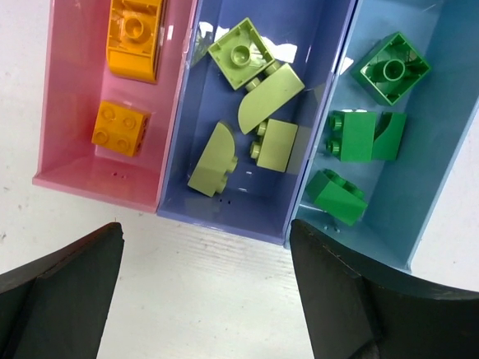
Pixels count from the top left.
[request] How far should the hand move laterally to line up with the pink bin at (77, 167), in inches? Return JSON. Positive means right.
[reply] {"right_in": -3.5}
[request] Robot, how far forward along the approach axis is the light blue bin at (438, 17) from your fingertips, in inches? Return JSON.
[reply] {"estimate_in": 5.4}
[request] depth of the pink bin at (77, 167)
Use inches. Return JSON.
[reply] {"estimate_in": 8.5}
